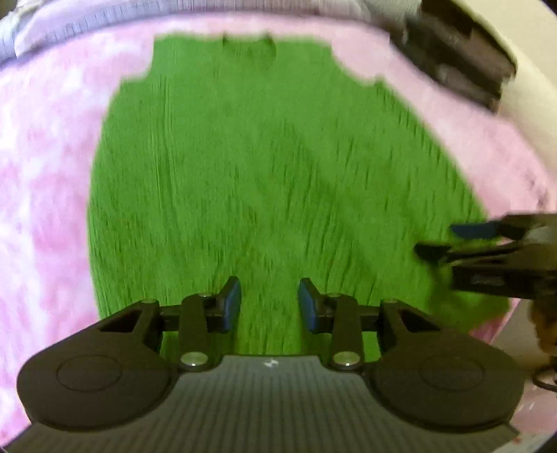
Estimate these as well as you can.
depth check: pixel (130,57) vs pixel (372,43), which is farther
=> Pixel (372,43)
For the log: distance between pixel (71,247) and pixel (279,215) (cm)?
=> 17.5 cm
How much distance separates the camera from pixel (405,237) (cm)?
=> 19.9 cm
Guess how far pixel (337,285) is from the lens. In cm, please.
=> 16.8 cm
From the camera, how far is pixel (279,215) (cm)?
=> 18.8 cm
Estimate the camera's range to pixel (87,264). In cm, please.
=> 16.5 cm
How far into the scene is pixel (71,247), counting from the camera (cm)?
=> 16.8 cm
